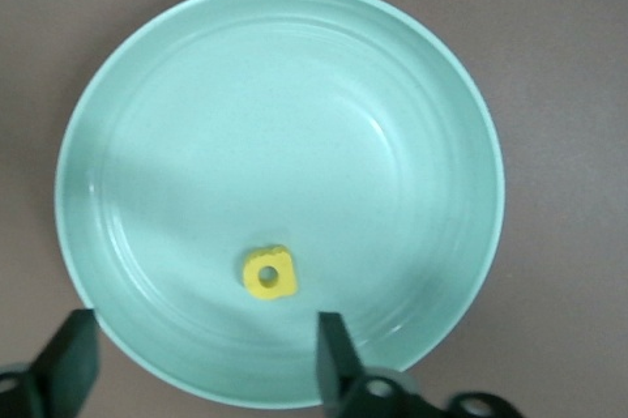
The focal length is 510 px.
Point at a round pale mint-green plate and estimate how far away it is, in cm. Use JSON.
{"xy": [294, 115], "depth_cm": 23.4}
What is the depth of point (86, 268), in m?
0.232
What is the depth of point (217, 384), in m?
0.245
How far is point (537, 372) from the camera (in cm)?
27.0
